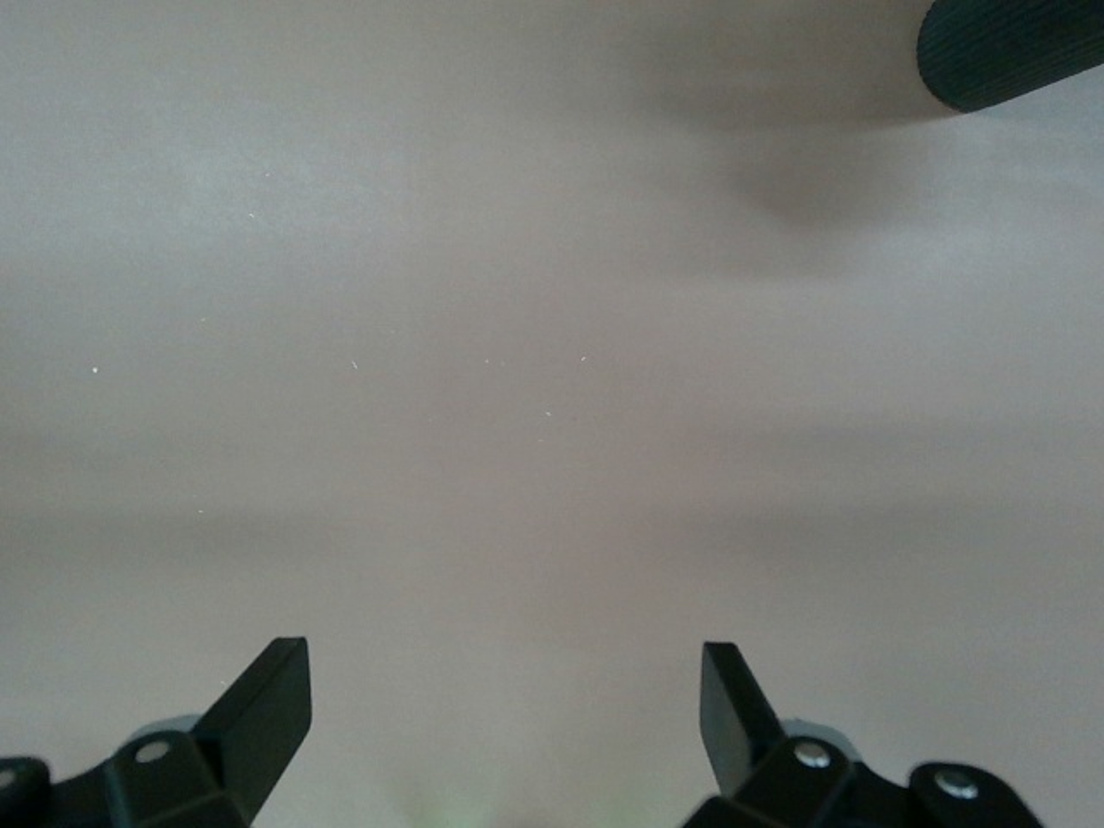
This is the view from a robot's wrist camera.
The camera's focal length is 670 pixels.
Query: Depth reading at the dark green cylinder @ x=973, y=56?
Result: approx. 44.2 centimetres
